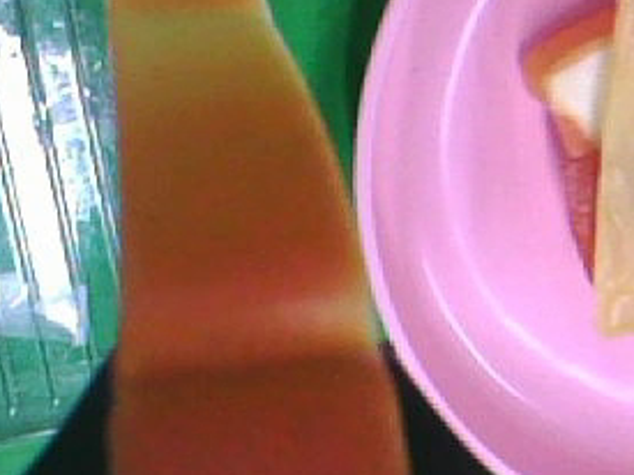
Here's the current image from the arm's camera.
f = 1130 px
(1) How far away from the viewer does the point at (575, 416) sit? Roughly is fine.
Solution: Roughly 12 in.
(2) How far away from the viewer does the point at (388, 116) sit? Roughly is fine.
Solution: Roughly 10 in.
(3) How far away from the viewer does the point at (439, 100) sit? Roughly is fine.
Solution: Roughly 11 in.
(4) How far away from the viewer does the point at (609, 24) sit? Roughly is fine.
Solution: Roughly 10 in.
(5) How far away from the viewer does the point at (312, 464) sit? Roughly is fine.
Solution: Roughly 3 in.
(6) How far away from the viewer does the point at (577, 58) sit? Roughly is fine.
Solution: Roughly 10 in.
